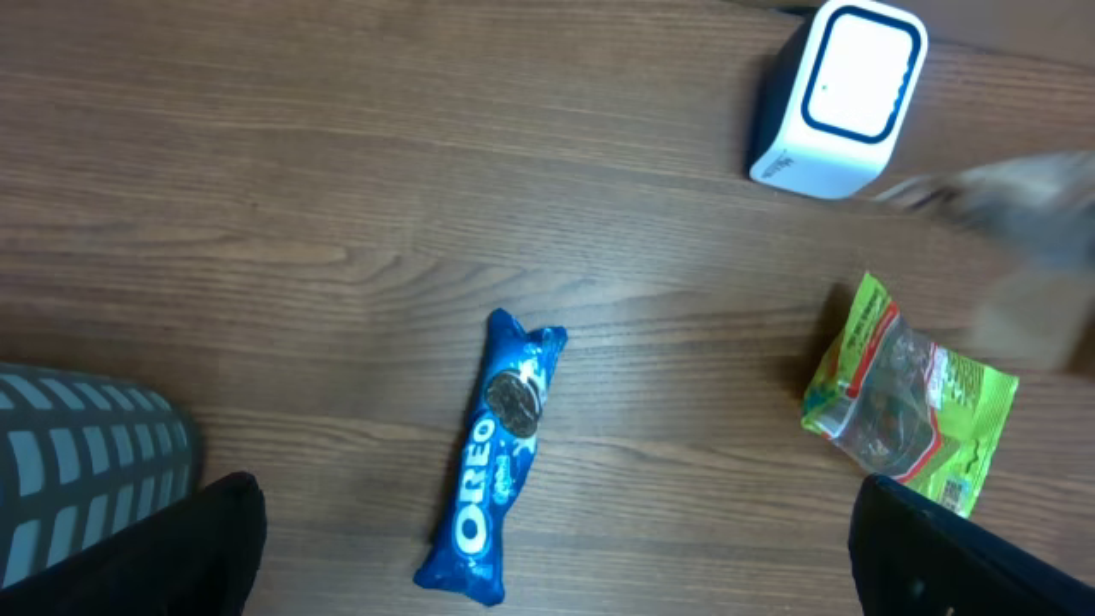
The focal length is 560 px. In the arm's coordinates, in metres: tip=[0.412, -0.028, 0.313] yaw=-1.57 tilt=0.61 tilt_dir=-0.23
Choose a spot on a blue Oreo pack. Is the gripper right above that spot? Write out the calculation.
Blue Oreo pack: at (462, 567)
Spot straight below the gripper: (481, 414)
Offset right in the image ≈ -0.010 m
Offset up in the image ≈ -0.098 m
Image right, in the arm's axes = (cos(yaw), sin(yaw)) = (cos(-1.57), sin(-1.57)) = (0.001, -1.000)
Image up, in the arm's axes = (-sin(yaw), cos(yaw)) = (1.000, 0.001)
Move = offset right * image right + offset up * image up = -0.010 * (0.001, -1.000) + (-0.098) * (1.000, 0.001) = (-0.098, 0.010) m
Target = tip + move = (0.412, -0.028) + (-0.098, 0.010) = (0.314, -0.018) m
Length of the move = sqrt((-0.098)^2 + 0.010^2) = 0.099 m
Lined up (within 0.02 m)? 0.099 >= 0.02, so no
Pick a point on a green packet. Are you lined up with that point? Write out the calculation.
Green packet: at (907, 402)
Spot straight below the gripper: (481, 414)
Offset right in the image ≈ 0.316 m
Offset up in the image ≈ 0.009 m
Image right, in the arm's axes = (cos(yaw), sin(yaw)) = (cos(-1.57), sin(-1.57)) = (0.001, -1.000)
Image up, in the arm's axes = (-sin(yaw), cos(yaw)) = (1.000, 0.001)
Move = offset right * image right + offset up * image up = 0.316 * (0.001, -1.000) + 0.009 * (1.000, 0.001) = (0.009, -0.316) m
Target = tip + move = (0.412, -0.028) + (0.009, -0.316) = (0.421, -0.344) m
Length of the move = sqrt(0.009^2 + (-0.316)^2) = 0.316 m
Lined up (within 0.02 m)? 0.316 >= 0.02, so no
